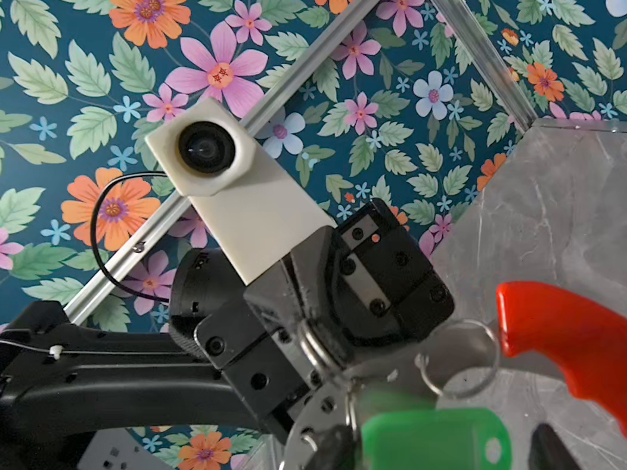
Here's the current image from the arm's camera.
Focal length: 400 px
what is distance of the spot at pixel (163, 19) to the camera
That's 68.2 centimeters.
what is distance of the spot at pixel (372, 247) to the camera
That's 19.5 centimeters.
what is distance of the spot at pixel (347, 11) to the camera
That's 68.7 centimeters.
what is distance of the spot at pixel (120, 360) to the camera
That's 30.8 centimeters.
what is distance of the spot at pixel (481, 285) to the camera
That's 59.4 centimeters.
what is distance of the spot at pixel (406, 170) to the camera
That's 79.3 centimeters.
